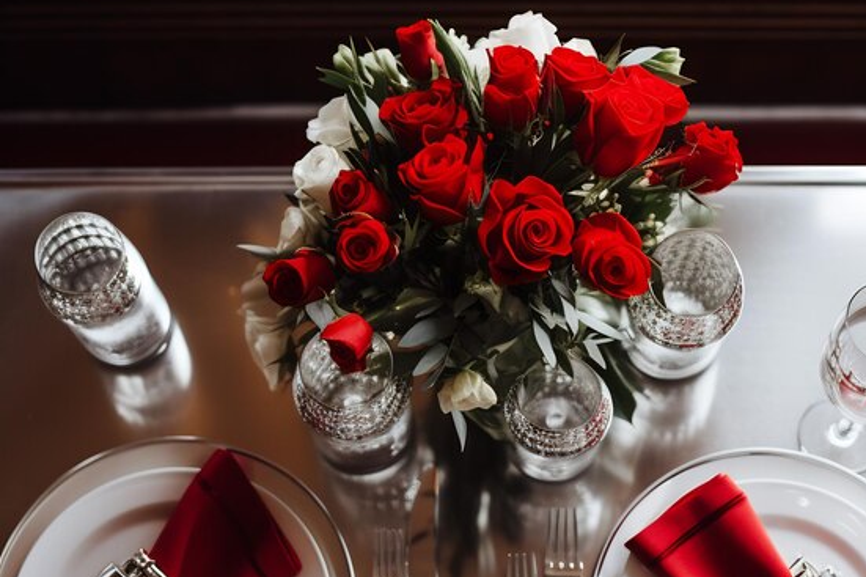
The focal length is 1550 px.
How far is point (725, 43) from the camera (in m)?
1.429
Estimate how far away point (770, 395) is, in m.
1.167
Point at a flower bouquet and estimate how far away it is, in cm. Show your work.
Position in the image: (484, 206)
Edge pixels: (244, 315), (725, 131)
Size in the image = √((725 - 244)² + (315 - 131)²) = 515 px
Physical size ≈ 32.0 cm
Distance from the camera = focal length · physical size / size in the image = 1550 · 32.0 / 515 = 96.3 cm
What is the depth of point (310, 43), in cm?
143.9
